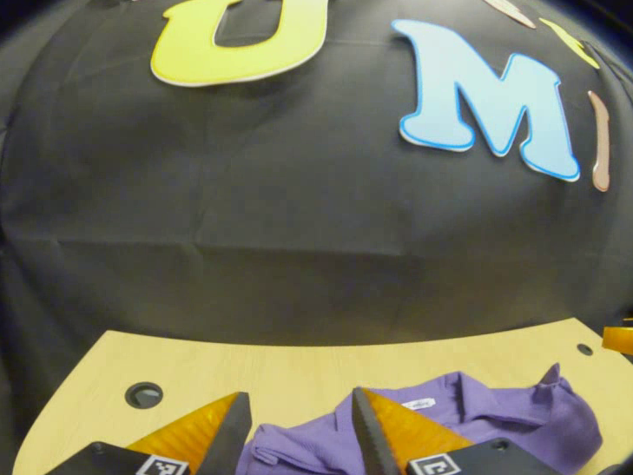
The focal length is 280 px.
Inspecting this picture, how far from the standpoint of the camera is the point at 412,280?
428 millimetres

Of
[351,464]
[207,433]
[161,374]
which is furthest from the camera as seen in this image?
[161,374]

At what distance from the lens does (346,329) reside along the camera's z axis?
44.5 centimetres

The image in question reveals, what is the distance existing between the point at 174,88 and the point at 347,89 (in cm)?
27.2

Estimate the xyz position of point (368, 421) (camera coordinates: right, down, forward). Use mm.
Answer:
(24, 88, 93)

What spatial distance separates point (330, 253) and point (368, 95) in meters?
0.282

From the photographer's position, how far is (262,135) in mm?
372

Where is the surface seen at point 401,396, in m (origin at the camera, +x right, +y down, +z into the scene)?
(0.123, 0.245, 0.313)

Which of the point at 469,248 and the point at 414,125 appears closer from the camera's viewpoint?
the point at 414,125

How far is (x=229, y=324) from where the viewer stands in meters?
0.433

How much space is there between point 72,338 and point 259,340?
51.5 centimetres

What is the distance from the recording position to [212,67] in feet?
1.135

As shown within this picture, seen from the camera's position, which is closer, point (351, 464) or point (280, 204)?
point (351, 464)

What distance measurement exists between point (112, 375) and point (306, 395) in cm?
29.8

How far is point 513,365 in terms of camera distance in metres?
0.370

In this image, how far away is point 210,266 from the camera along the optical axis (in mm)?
408

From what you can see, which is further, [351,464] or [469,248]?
[469,248]

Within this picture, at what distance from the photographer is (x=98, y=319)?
42.9 centimetres

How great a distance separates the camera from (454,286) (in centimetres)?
43.7

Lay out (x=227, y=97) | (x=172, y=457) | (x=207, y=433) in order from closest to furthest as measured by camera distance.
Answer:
1. (x=172, y=457)
2. (x=207, y=433)
3. (x=227, y=97)

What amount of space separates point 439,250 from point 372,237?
118 millimetres

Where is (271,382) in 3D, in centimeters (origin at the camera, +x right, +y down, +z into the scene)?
(-6.2, 23.2, 33.9)

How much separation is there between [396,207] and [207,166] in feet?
0.936
